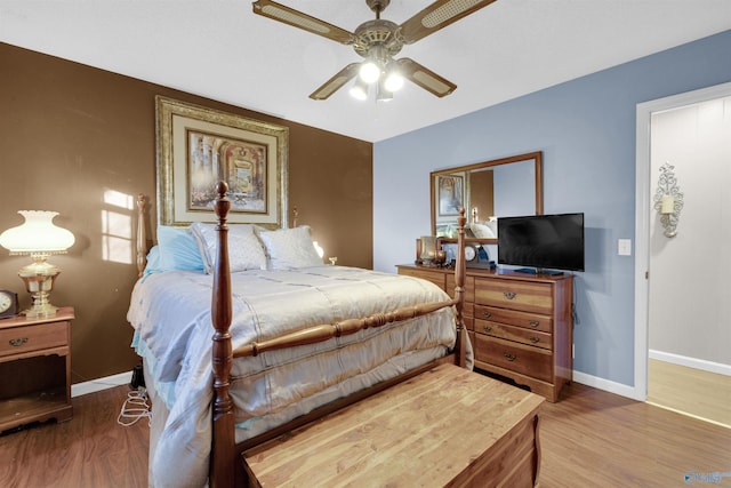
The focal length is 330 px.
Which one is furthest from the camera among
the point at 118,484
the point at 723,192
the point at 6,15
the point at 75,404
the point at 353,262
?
the point at 353,262

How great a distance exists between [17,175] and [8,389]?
151 cm

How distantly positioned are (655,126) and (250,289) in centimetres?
402

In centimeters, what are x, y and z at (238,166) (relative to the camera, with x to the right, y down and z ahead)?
(-131, -80, 334)

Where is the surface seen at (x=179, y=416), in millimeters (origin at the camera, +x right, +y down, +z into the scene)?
(-625, 581, 1097)

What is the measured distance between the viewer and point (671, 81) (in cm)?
229

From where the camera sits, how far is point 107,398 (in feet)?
8.13

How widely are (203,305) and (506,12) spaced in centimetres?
229

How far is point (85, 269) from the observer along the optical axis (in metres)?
2.56

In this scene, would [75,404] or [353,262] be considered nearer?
[75,404]

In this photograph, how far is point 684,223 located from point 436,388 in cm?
311

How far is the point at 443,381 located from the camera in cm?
173

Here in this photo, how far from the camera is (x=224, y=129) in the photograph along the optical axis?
128 inches

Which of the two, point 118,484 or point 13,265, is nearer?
point 118,484

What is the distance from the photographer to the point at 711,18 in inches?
78.1

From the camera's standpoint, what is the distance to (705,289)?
293 cm

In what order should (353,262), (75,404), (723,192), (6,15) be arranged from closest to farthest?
(6,15), (75,404), (723,192), (353,262)

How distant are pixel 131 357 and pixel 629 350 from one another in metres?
4.00

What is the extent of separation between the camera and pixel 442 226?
12.5 ft

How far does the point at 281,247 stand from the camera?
2.87 metres

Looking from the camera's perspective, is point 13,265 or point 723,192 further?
point 723,192

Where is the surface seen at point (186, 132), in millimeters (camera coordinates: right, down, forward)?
(-1657, -1038, 3020)

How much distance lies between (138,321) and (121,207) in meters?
1.07
